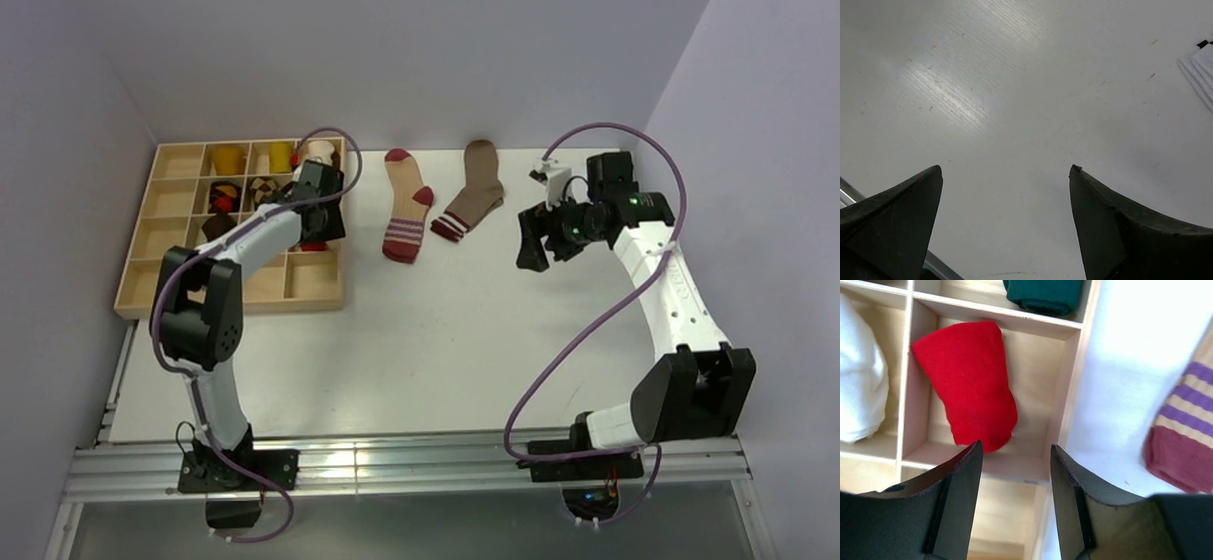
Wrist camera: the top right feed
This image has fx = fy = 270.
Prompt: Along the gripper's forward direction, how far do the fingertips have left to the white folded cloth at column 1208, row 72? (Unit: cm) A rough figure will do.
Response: 15 cm

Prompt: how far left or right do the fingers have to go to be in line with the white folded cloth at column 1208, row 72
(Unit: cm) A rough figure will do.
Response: right: 21 cm

